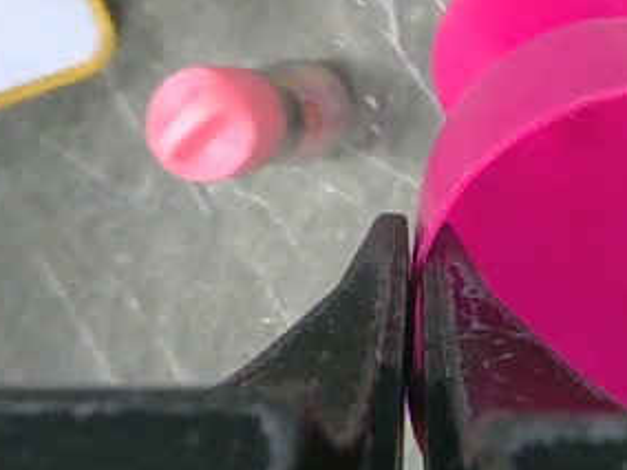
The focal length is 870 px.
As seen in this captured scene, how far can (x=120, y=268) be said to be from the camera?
1.581 ft

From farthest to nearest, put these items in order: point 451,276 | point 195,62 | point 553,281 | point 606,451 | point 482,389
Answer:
point 195,62 > point 553,281 > point 451,276 > point 482,389 > point 606,451

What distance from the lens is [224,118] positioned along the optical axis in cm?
30.8

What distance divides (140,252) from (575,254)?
1.064 feet

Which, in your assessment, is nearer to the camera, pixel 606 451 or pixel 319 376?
pixel 606 451

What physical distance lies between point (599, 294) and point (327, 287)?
0.878 feet

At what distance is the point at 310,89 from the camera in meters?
0.370

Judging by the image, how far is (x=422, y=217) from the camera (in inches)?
5.14

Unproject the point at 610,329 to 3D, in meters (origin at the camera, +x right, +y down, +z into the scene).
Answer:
(0.063, 0.020, 0.180)

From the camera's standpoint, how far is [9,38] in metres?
0.419

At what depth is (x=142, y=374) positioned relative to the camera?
0.489m

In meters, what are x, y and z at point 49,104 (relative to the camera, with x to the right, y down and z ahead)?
(-0.140, -0.071, 0.478)

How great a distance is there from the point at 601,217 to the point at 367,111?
0.243 m

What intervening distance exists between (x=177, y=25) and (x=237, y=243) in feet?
0.381

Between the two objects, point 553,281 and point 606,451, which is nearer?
point 606,451

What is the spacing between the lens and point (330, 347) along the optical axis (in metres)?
0.091

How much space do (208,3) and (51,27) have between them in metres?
0.075

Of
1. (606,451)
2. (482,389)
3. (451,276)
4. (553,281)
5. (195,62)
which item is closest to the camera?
(606,451)

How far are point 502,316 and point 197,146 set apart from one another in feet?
0.744

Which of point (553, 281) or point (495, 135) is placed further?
point (553, 281)

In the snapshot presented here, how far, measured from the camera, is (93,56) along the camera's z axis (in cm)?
42.6

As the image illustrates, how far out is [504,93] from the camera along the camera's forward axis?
13.6 centimetres

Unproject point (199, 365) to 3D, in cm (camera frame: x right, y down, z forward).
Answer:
(-5.8, 6.7, 47.7)
